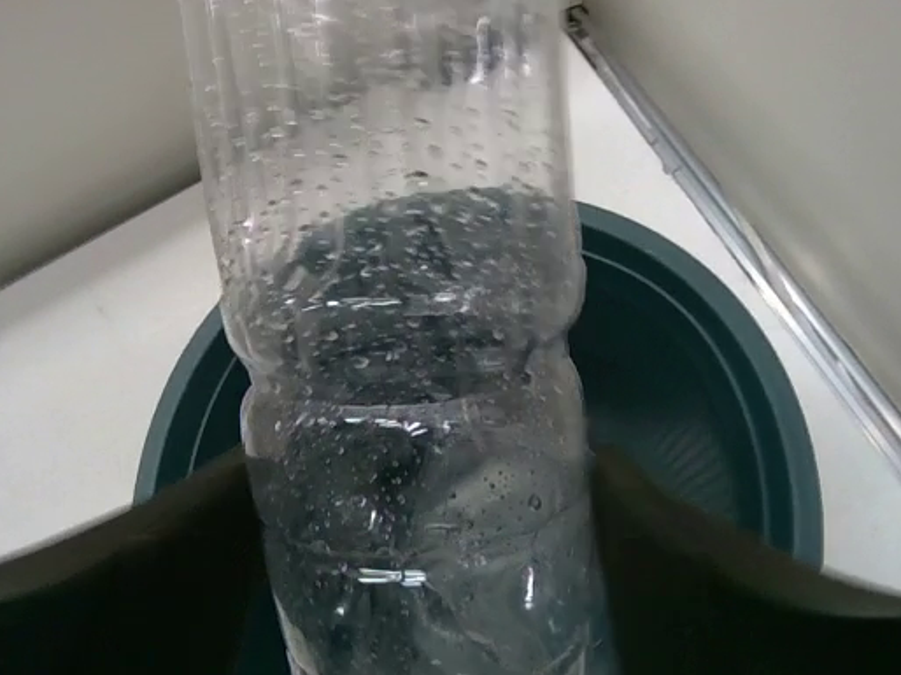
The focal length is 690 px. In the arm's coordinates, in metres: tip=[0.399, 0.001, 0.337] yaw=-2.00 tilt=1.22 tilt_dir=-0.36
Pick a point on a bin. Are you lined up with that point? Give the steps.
Bin: pixel (737, 407)
Spot straight below the gripper: (427, 458)
Error right in the picture ≈ 0.087 m
Error up in the picture ≈ 0.034 m
Picture right, in the arm's axes = (cos(yaw), sin(yaw)) = (cos(-2.00), sin(-2.00)) = (-0.416, -0.909)
Picture up, in the arm's axes = (-sin(yaw), cos(yaw)) = (0.909, -0.416)
Move = error right × picture right + error up × picture up = 0.087 × (-0.416, -0.909) + 0.034 × (0.909, -0.416) = (-0.005, -0.093) m
Target = tip + move = (0.399, 0.001) + (-0.005, -0.093) = (0.394, -0.092) m
Length of the move = √((-0.005)² + (-0.093)²) = 0.093 m
Lined up (within 0.02 m)? 0.093 ≥ 0.02, so no
